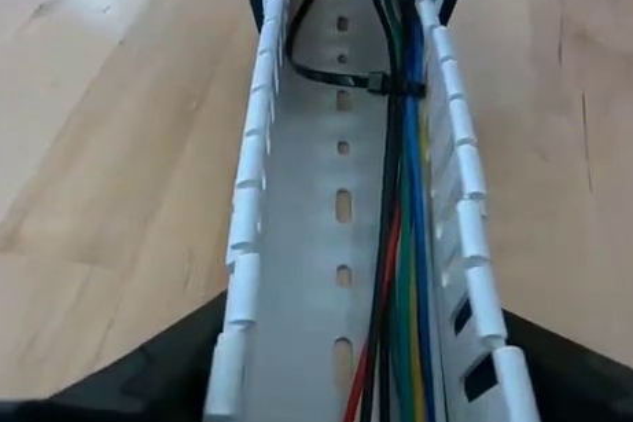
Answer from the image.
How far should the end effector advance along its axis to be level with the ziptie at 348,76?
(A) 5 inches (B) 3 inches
B

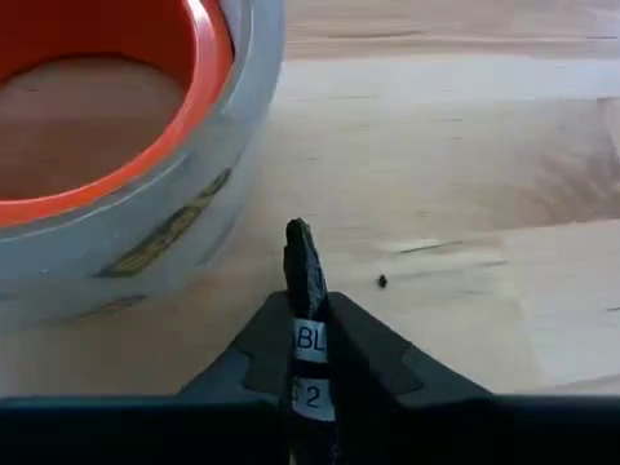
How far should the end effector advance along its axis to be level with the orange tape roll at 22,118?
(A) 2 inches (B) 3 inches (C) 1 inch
C

